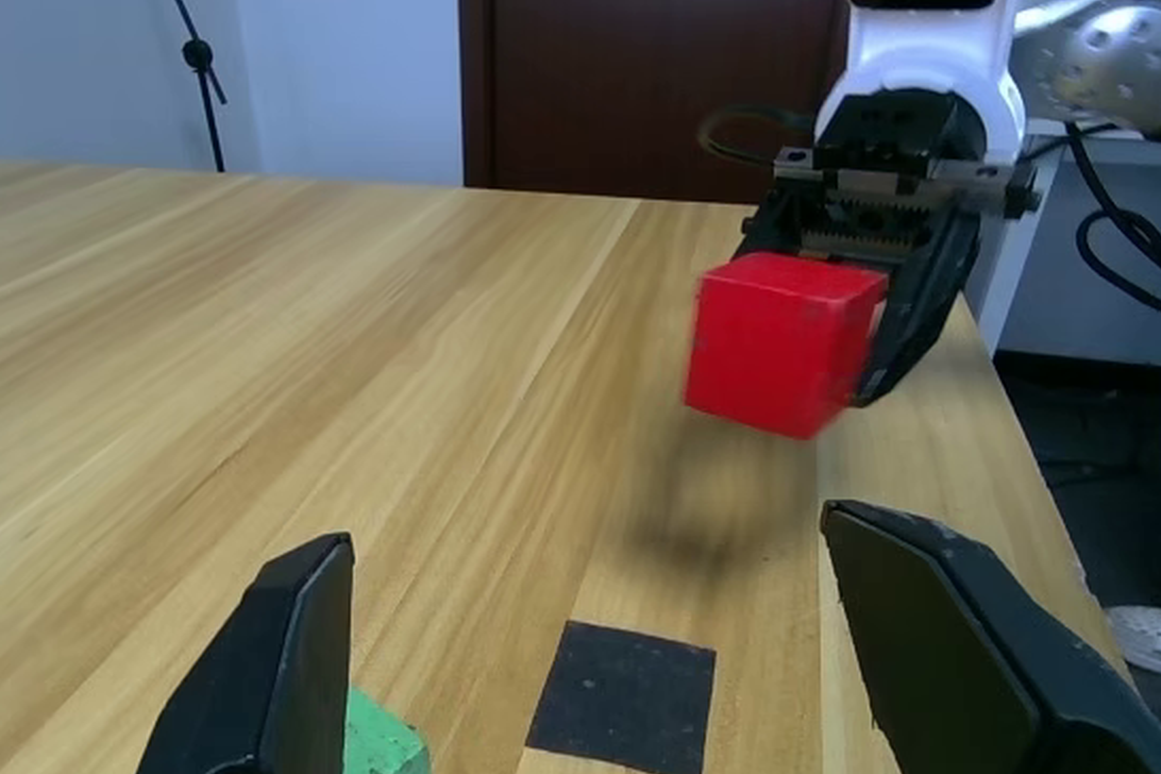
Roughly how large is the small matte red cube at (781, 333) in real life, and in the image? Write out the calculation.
Physical size: about 5.0 cm
Opposite edges: (758, 426), (800, 259)
Apparent size = sqrt((800 - 758)^2 + (426 - 259)^2) = 172 px
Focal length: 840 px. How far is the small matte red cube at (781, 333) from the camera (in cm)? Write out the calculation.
Depth = focal length * physical size / apparent size = 840 * 5.0 / 172 = 24.4 cm
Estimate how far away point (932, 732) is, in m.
0.09
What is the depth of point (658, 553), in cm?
30.9
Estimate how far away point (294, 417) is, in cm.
39.1
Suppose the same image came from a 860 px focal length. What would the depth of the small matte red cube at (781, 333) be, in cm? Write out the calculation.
Depth = focal length * physical size / apparent size = 860 * 5.0 / 172 = 25.0 cm
